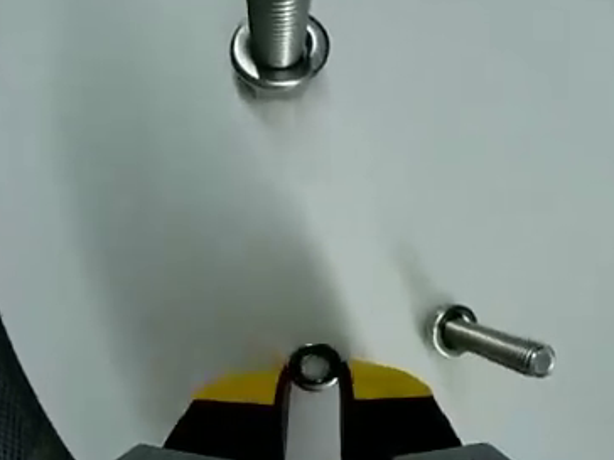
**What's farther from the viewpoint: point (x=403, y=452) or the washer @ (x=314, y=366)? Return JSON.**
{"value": "washer @ (x=314, y=366)"}

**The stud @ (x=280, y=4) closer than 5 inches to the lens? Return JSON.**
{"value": true}

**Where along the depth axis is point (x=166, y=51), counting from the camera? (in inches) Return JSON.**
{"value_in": 5.2}

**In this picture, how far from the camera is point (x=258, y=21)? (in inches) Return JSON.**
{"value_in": 3.8}

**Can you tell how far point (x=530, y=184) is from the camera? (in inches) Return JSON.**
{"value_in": 5.6}

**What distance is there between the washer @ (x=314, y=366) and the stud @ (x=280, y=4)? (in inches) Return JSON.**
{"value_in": 4.7}

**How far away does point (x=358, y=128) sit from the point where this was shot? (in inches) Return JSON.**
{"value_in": 5.4}

